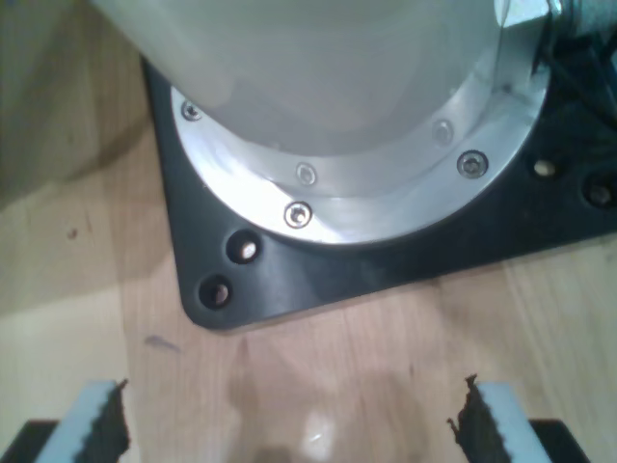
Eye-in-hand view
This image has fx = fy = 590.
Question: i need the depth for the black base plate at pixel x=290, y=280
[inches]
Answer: about 7.5 inches

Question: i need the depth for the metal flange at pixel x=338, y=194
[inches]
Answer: about 7.0 inches

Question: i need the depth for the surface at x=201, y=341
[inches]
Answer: about 7.7 inches

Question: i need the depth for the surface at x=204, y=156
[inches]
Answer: about 7.6 inches

